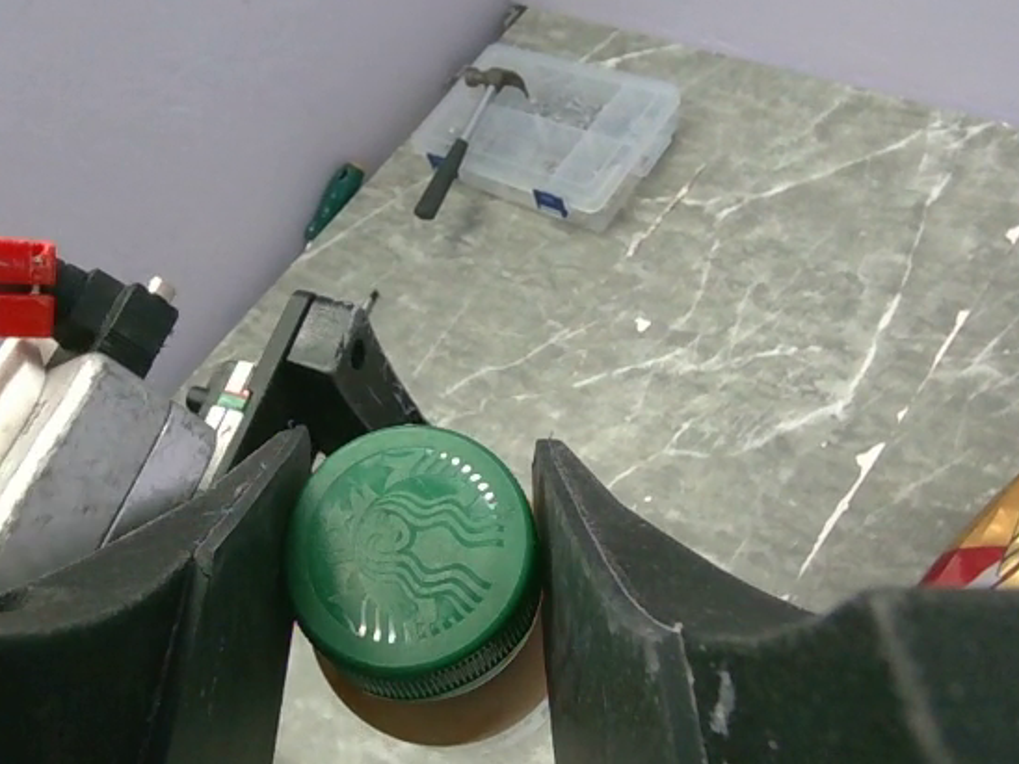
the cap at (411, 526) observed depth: 0.12 m
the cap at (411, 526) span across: 0.04 m
